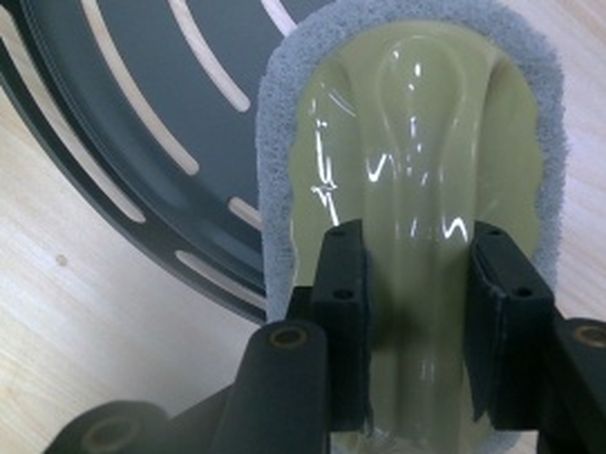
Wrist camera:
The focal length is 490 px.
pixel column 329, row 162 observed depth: 100 mm.
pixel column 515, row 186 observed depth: 95 mm.
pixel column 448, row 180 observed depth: 86 mm.
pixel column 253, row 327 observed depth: 259 mm.
